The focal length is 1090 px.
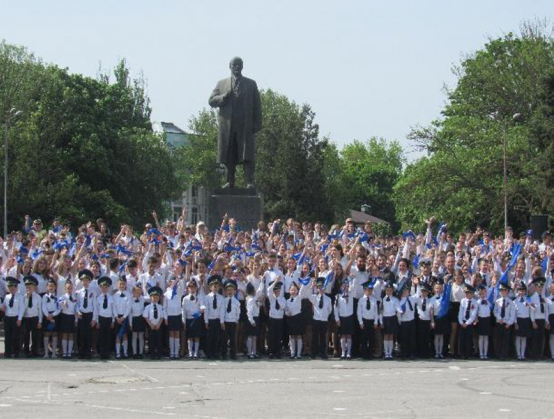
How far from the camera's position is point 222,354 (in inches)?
822

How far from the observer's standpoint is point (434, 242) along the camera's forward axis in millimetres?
26234

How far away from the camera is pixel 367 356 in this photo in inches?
835

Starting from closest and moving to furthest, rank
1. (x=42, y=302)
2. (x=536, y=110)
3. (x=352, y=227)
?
(x=42, y=302)
(x=352, y=227)
(x=536, y=110)

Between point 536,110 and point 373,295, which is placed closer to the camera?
point 373,295

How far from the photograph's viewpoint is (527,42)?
6225cm

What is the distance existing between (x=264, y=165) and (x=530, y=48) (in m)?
21.4

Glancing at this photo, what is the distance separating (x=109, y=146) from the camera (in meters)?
59.5

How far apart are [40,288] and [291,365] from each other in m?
5.23

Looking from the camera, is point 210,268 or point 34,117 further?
point 34,117

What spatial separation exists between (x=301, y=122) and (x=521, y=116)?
63.6 ft

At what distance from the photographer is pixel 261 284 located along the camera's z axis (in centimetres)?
2159

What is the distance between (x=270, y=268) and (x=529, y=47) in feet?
142

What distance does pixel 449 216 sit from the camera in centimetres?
5628

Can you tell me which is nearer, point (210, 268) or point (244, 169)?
point (210, 268)

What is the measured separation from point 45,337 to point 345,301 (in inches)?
230

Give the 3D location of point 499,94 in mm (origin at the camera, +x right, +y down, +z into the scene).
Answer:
(12273, -6325, 60219)

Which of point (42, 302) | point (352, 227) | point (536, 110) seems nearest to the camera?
point (42, 302)

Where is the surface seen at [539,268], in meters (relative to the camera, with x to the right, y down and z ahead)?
(5.24, 1.18, 21.81)

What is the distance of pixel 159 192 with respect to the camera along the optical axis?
66.0 meters

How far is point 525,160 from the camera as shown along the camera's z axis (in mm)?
54000

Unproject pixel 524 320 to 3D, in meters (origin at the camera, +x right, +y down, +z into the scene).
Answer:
(4.84, 2.16, 21.30)

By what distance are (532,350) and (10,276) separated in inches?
404
